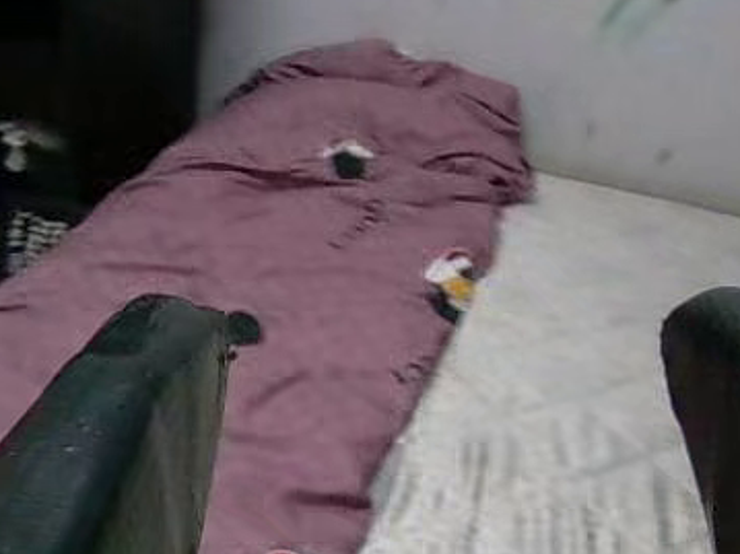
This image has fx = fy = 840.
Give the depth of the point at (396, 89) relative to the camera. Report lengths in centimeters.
126.4 centimeters
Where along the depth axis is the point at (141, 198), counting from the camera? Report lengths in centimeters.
102.2 centimeters
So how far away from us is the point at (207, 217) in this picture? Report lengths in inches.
39.4 inches
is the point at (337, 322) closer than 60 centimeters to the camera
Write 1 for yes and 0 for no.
0
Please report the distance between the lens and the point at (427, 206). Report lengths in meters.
1.078 meters
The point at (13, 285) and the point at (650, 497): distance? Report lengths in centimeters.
64.8 centimeters
